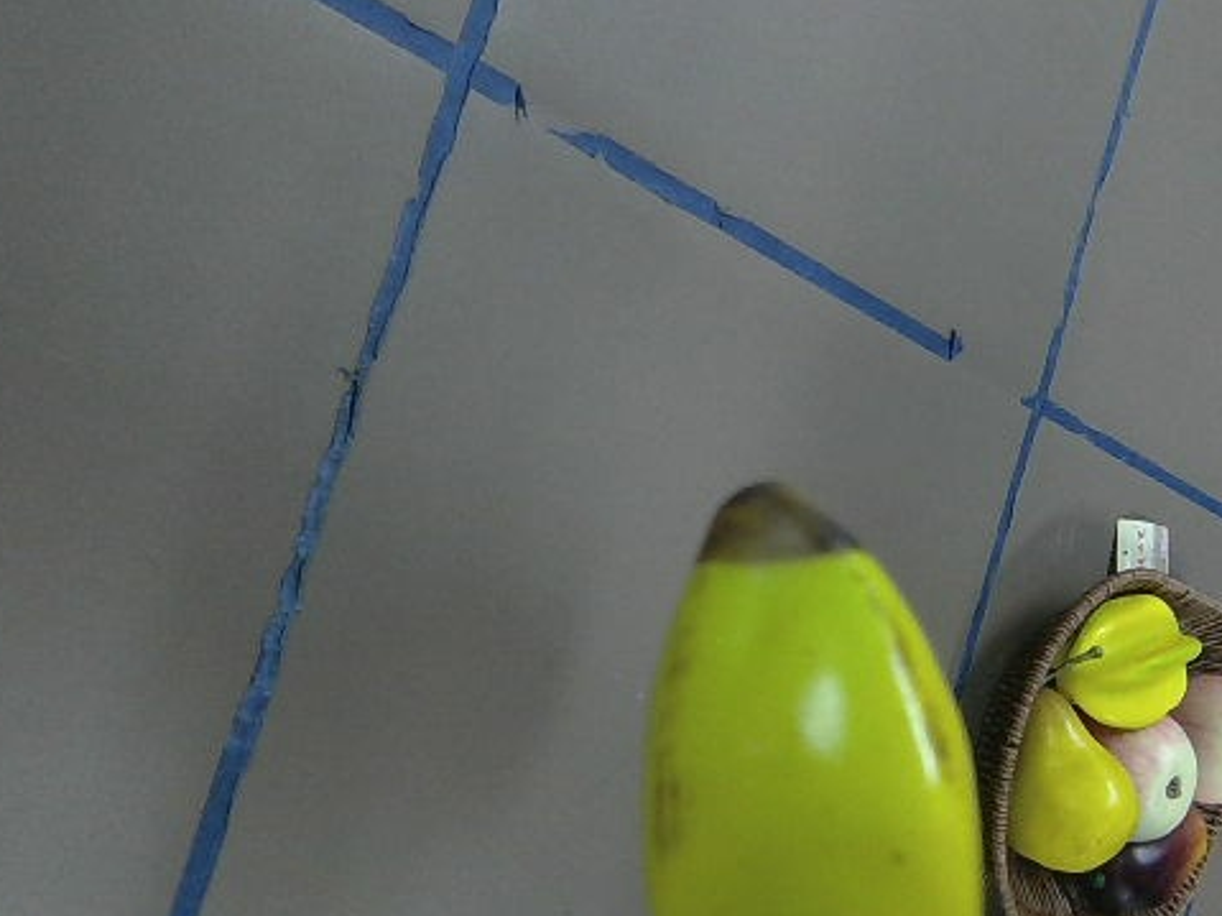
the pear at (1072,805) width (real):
6 cm
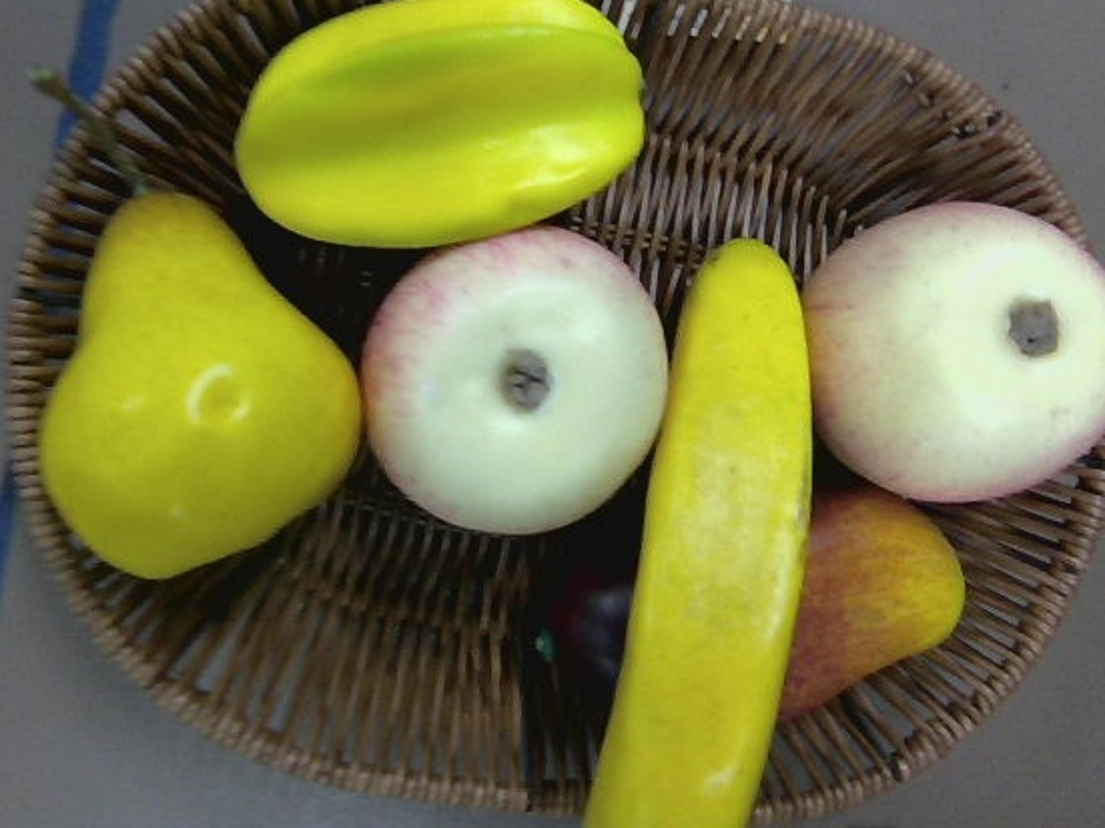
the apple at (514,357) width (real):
7 cm
